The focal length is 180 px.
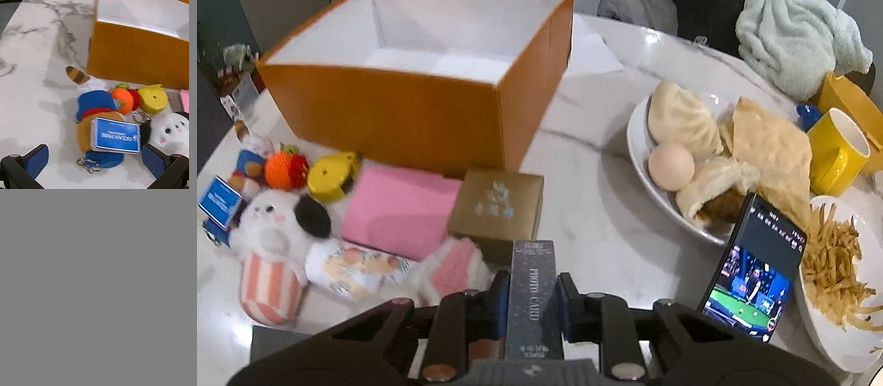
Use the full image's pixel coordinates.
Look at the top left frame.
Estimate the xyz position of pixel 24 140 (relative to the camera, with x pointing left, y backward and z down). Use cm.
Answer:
(9.6, -22.6, 6.2)

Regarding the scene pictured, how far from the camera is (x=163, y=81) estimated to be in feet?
0.925

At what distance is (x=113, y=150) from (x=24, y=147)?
0.401 feet

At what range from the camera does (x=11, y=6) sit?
5.151ft

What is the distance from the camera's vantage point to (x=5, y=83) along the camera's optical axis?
10.73 inches

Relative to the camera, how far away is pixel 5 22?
4.626 ft

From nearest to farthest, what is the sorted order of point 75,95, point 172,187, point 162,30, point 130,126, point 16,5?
point 172,187 < point 130,126 < point 75,95 < point 162,30 < point 16,5

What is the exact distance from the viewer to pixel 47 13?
39.0 centimetres

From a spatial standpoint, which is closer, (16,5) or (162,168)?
(162,168)

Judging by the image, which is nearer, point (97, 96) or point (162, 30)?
point (97, 96)

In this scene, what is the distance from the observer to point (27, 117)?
0.246 m

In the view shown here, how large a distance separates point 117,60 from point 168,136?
12.6 cm

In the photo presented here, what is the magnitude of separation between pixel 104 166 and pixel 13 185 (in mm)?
139

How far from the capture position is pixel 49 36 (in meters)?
0.344

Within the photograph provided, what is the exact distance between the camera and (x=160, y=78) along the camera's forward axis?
0.905 ft

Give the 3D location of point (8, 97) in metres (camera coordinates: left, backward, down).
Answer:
(0.136, -0.259, 0.004)

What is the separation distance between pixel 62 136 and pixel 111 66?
0.403ft
